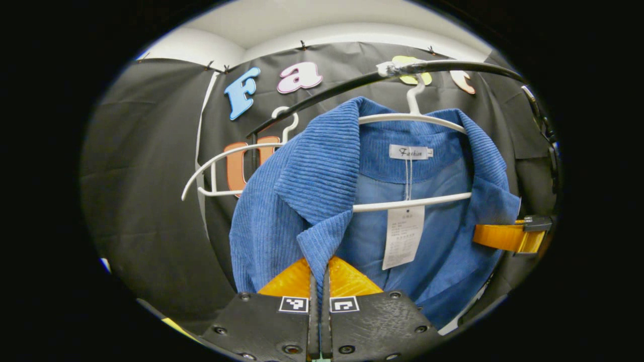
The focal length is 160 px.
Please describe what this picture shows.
A fisheye view shows a garment on a hanger suspended from a dark rail in front of black fabric decorated with colorful letters, with the gripper's jaws in the foreground.
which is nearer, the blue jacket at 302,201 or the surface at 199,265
the blue jacket at 302,201
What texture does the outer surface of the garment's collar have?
It has a ribbed texture resembling corduroy.
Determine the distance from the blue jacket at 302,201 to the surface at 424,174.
approx. 0.135 m
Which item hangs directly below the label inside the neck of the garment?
A white paper tag with printed text hangs below the label.
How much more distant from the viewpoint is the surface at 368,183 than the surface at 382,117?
approx. 0.033 m
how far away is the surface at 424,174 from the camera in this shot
approx. 0.151 m
